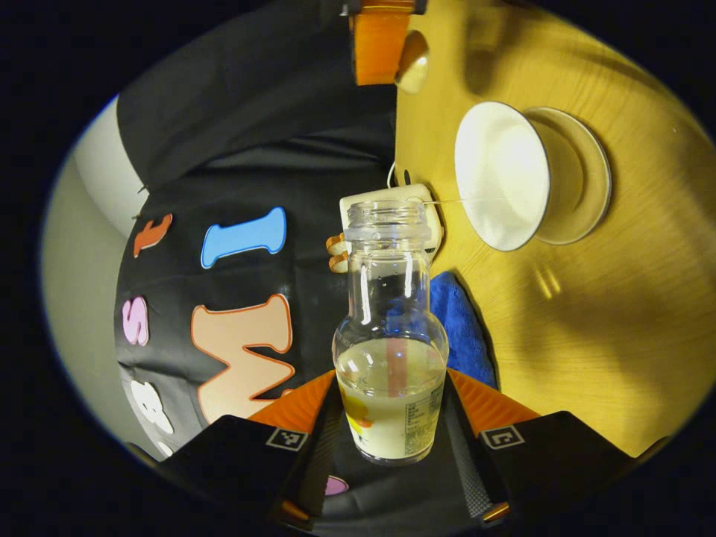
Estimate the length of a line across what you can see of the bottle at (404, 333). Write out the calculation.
Real size ≈ 5.2 cm
Edge pixels: (335, 333), (444, 333)
Size in the image = 444 - 335 = 109 px
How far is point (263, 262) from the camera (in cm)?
52.3
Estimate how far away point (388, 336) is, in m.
0.10
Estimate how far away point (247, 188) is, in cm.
60.7
